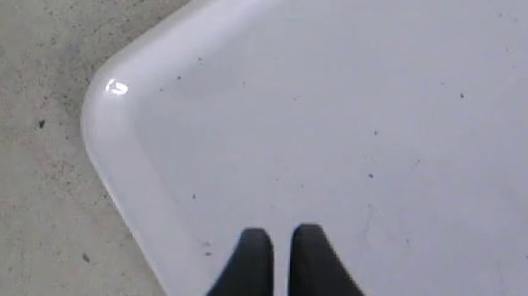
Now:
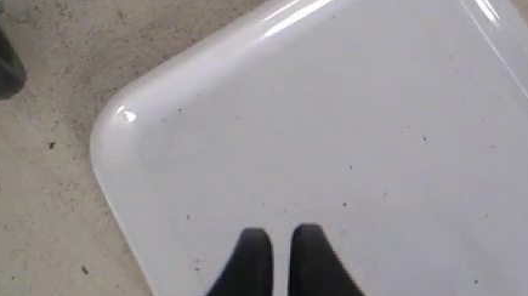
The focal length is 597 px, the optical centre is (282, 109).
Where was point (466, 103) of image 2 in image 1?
[509, 51]
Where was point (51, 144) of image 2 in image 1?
[41, 123]
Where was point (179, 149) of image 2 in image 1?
[179, 122]
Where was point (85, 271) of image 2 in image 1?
[86, 258]
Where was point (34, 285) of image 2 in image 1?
[34, 276]
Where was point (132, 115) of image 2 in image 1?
[125, 88]
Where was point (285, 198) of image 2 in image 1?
[301, 171]
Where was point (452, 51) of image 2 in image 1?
out of view
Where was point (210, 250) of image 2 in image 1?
[220, 233]
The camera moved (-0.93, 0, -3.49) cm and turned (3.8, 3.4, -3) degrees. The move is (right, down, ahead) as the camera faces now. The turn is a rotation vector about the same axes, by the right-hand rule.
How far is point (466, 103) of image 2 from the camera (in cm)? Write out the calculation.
In image 1: (509, 51)
Lens distortion: small
With the camera's turn undone = (509, 51) rotated by (-3.8, -3.4, 3) degrees = (470, 102)
Parallax in x = 470 − 466 = 4 px, too small to triangulate
Depth ≈ 26.2 cm
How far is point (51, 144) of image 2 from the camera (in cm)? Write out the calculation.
In image 1: (41, 123)
Lens distortion: small
With the camera's turn undone = (41, 123) rotated by (-3.8, -3.4, 3) degrees = (-4, 150)
Parallax in x = -4 − 51 = -55 px
Pixels from centre = -4 − 282 = -286 px
Depth = (focal length × move right − pixels from centre × move ahead) ÷ parallax = (597 × (-0.93) − (-286) × (-3.49)) ÷ (-55) = (-555.21 − 998.14) ÷ (-55) = -1553.35 ÷ (-55) = 28.2 cm
